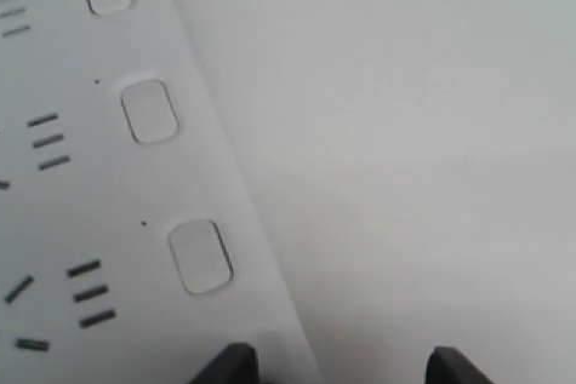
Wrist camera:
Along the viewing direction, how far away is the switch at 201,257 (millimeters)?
134 mm.
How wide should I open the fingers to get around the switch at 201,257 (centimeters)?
1.1 cm.
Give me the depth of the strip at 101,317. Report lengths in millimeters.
128 mm.
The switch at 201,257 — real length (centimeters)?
1.7 cm.
